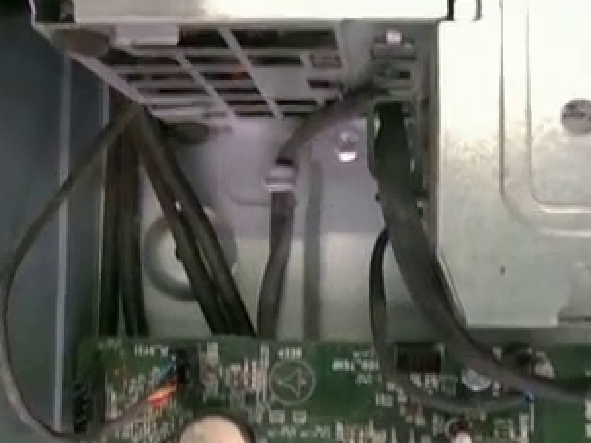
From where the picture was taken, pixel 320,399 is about 0.21 m away.
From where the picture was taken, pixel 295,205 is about 0.23 m away.
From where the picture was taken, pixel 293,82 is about 0.18 m away.
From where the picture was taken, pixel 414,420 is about 0.21 m away.
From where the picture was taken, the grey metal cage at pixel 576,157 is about 0.13 m away.
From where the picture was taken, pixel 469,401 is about 0.21 m away.
